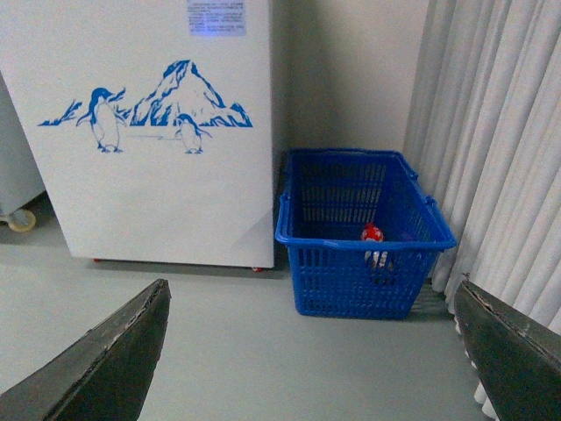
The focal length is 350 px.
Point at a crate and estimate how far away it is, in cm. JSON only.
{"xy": [364, 272], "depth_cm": 72.4}
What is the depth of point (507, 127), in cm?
55.8
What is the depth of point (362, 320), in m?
0.80
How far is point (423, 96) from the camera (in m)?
0.92
